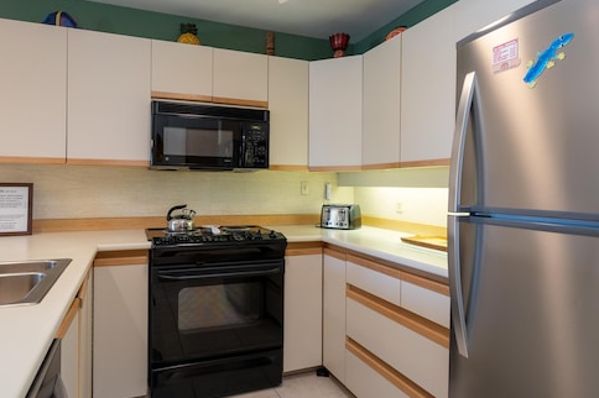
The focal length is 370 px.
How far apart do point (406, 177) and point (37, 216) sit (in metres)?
2.37

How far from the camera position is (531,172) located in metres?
1.02

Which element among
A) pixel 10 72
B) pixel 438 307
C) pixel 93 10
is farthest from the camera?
pixel 93 10

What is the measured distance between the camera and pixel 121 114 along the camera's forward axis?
2.15 m

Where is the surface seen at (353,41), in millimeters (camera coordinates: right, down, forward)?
(444, -1325, 3103)

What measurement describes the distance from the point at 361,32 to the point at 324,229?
1588mm

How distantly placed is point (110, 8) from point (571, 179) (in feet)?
8.88

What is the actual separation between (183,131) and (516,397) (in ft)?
6.44

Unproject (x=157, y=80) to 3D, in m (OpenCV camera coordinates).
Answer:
(-0.87, -0.73, 2.21)

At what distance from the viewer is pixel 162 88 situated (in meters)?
2.23

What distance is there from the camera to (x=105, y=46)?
6.85ft

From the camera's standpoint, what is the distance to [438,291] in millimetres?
1514

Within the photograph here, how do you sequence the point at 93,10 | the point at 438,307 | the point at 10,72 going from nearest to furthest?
the point at 438,307
the point at 10,72
the point at 93,10

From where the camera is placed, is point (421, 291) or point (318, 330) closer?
point (421, 291)

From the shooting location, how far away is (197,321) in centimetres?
208

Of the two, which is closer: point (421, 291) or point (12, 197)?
point (421, 291)

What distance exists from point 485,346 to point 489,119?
0.68 meters

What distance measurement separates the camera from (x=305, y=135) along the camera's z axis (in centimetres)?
263

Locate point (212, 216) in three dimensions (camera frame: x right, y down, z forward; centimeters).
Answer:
(-64, 13, 268)

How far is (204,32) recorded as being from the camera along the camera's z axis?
2644 mm

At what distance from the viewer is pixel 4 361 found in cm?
67

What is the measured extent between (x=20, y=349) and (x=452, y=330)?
4.03 feet

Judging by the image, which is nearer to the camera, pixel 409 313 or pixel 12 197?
pixel 409 313
